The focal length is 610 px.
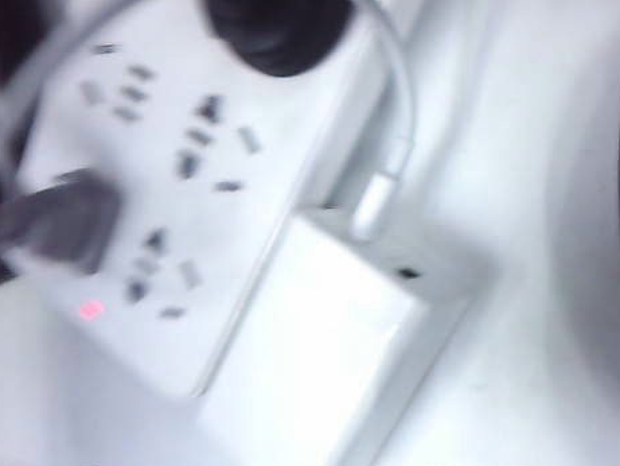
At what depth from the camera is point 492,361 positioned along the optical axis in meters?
0.157

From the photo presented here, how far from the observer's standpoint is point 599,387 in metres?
0.143

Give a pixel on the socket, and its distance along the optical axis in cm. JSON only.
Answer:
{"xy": [175, 193], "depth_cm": 17.4}

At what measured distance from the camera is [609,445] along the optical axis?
143 millimetres

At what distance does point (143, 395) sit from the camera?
0.234m

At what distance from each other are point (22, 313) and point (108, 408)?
6.6cm

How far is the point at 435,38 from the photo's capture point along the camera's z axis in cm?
16.1

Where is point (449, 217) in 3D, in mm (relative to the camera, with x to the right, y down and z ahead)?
(37, -4, 162)

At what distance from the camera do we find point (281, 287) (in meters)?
0.155

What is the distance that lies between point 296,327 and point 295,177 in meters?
0.038

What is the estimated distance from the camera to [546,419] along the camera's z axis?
15.1cm

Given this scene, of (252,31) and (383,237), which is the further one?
(383,237)

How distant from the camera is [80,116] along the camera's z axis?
0.625ft

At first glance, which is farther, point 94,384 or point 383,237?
point 94,384

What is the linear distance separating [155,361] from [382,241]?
7.8 cm

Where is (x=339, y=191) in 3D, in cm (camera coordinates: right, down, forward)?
(0.9, -1.2, 17.8)

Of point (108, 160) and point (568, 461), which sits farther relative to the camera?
point (108, 160)

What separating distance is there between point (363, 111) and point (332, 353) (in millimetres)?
62
